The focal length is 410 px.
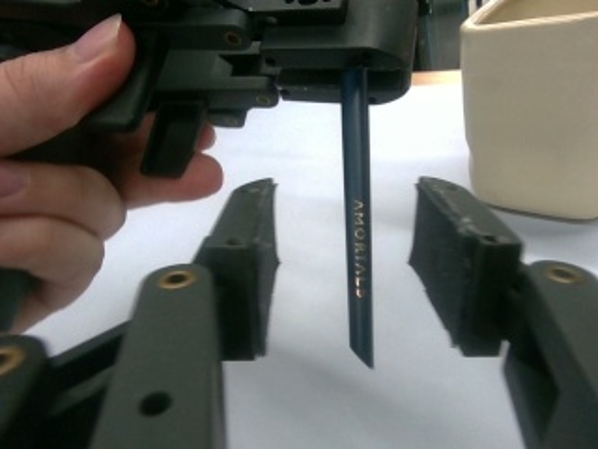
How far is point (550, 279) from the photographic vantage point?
0.070 m

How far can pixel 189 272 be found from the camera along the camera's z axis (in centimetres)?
7.5

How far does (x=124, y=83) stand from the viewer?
4.25 inches

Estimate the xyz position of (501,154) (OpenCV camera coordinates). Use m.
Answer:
(0.109, -0.038, 0.213)

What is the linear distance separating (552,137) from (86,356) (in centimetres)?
20.9

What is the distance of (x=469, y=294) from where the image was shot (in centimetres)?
8.0

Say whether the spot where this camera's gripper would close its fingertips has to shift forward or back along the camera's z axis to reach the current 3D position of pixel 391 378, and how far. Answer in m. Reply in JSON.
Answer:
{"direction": "forward", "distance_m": 0.065}

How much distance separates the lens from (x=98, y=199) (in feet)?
0.405

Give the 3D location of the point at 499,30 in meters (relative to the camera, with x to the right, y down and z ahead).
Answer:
(0.091, -0.087, 0.178)

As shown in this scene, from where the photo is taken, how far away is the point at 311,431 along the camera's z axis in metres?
0.169

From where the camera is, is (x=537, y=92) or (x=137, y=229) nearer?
(x=537, y=92)

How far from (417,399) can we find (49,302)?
0.459 feet

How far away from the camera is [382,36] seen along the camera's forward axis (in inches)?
3.94

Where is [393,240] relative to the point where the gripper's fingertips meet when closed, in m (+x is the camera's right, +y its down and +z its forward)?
(0.045, 0.003, 0.138)

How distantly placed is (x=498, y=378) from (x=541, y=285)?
0.373 feet

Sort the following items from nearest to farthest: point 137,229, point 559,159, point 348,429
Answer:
point 348,429
point 559,159
point 137,229

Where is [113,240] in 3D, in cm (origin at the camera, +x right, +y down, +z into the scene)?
(-15.9, 1.4, 35.5)

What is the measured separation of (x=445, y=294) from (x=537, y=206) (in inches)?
6.52

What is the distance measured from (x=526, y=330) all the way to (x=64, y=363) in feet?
0.253

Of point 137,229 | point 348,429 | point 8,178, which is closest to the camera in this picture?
point 8,178

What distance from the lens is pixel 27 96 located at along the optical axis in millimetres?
99

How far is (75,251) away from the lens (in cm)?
12.0

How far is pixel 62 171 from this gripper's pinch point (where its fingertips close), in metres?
0.082

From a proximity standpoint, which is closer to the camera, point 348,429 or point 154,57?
point 154,57

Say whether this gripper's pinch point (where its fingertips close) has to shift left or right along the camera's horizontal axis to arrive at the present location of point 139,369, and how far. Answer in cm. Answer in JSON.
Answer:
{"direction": "left", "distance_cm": 3.5}

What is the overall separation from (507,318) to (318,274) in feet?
0.565

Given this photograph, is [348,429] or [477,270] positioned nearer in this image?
[477,270]
